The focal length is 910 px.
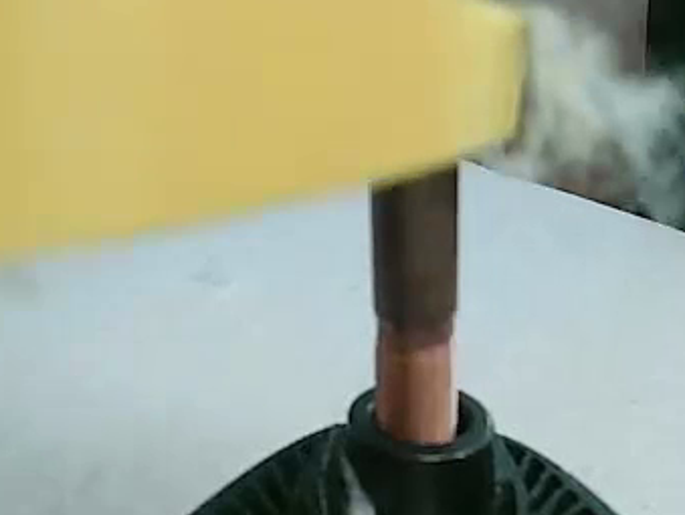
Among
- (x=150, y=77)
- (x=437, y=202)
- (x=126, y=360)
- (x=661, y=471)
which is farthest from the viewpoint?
(x=126, y=360)

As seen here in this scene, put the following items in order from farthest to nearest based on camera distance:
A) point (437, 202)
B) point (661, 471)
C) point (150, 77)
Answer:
point (661, 471) > point (437, 202) > point (150, 77)

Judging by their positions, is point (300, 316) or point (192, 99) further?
point (300, 316)

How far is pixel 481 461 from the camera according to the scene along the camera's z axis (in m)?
0.114

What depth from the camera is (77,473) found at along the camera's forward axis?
309 mm

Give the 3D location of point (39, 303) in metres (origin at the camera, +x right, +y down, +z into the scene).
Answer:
(-0.127, 0.020, 0.401)

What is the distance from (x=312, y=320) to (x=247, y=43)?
1.103ft

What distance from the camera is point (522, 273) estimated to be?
0.424 m

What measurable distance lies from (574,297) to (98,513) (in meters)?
0.221

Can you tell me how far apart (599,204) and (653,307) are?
105mm

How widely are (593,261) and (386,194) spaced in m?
0.355

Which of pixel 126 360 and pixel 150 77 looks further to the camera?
pixel 126 360

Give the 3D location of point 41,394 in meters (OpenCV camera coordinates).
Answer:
(-0.109, 0.051, 0.346)

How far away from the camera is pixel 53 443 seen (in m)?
0.323

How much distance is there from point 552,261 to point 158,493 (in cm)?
22.2

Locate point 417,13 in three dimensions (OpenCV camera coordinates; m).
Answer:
(0.005, -0.018, 0.066)

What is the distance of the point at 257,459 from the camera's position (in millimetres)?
313

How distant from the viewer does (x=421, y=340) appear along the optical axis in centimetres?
10.6

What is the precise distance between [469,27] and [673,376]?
311mm

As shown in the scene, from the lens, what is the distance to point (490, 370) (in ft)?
1.168

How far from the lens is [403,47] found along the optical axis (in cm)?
6.5

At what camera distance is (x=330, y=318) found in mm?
390
